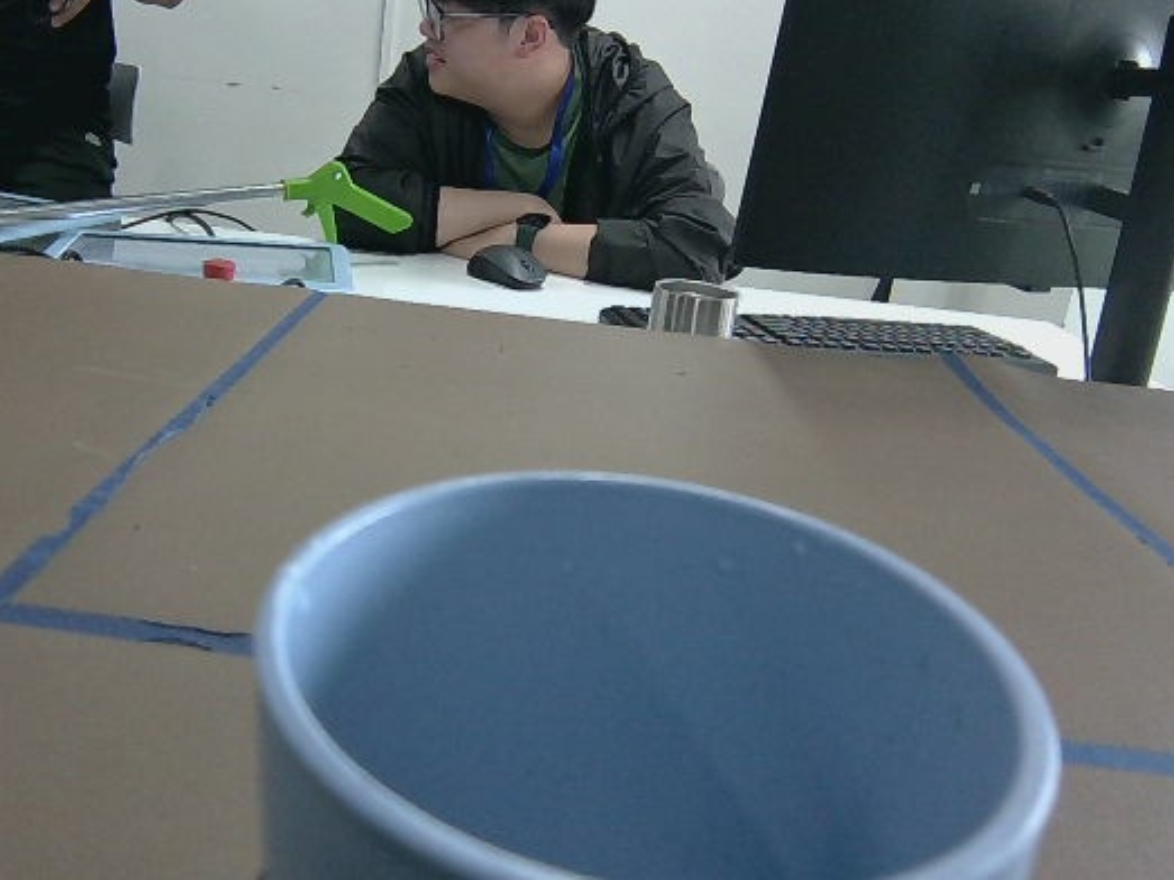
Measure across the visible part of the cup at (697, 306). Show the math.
Real span ≈ 5.5 cm
Edge pixels: (652, 302), (734, 311)
Span in the image = √((734 − 652)² + (311 − 302)²) = 82 px
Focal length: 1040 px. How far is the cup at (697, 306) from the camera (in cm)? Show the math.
Distance = focal length × real span / span in the image = 1040 × 5.5 / 82 = 69.8 cm
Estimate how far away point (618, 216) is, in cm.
132.4
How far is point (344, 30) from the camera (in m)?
2.503
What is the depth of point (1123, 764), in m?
0.273
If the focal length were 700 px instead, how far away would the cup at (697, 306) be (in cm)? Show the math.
Distance = focal length × real span / span in the image = 700 × 5.5 / 82 = 47.0 cm
